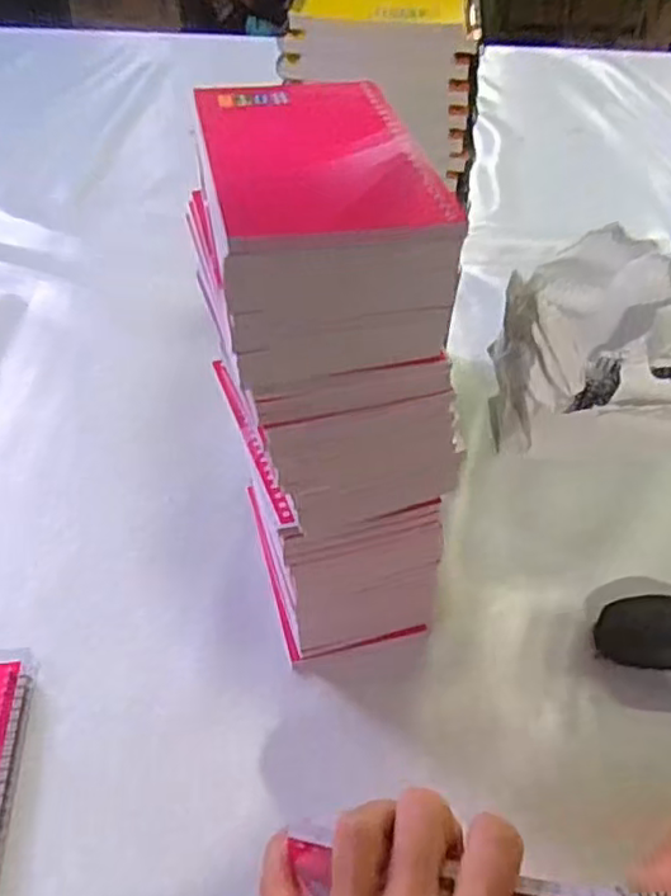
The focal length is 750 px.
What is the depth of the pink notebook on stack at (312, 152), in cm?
28.4
